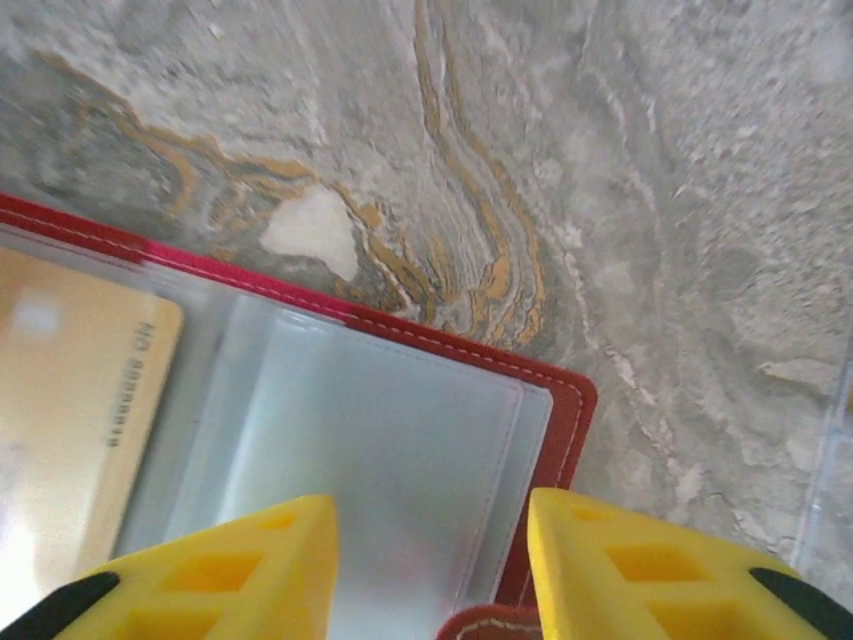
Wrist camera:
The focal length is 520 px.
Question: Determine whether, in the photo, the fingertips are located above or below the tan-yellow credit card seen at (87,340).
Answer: The fingertips appear below the tan-yellow credit card seen at (87,340) in the photo.

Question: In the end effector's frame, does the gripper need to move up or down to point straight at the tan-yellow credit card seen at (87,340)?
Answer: Move the gripper up.

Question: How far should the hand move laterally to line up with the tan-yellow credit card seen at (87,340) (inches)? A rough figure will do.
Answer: Probably 3 inches left.

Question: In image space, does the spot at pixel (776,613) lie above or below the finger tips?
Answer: In the picture, the spot at pixel (776,613) is below the finger tips.

